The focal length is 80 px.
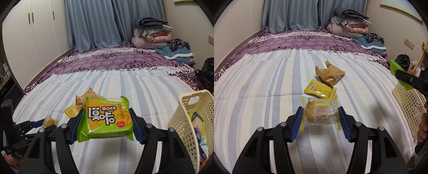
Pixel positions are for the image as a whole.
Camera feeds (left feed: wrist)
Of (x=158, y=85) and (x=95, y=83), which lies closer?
(x=158, y=85)

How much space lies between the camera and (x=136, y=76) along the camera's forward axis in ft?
1.491

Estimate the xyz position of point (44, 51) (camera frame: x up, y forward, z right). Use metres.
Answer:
(0.498, 0.781, -0.827)

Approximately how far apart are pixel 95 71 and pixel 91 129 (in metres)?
0.642

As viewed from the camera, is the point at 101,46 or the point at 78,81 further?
the point at 101,46

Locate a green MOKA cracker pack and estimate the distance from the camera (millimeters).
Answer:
(105,120), 94 millimeters

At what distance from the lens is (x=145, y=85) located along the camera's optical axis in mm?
362

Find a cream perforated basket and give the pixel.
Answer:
(187, 120)

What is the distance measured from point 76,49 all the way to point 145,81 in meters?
1.468

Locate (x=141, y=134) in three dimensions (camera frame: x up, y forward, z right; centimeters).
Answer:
(-4.4, 6.5, 3.3)

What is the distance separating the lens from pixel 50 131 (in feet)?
0.211

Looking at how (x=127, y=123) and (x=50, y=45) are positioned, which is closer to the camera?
(x=127, y=123)

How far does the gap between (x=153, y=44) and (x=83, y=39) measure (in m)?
1.174

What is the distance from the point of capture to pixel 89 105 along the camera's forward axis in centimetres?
10.9

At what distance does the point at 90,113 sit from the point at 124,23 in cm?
151.2

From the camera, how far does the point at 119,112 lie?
0.102m

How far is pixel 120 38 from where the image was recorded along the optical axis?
1193 millimetres

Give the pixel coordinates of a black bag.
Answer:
[207,72]

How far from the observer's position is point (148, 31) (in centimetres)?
84.7

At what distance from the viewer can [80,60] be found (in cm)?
101.0
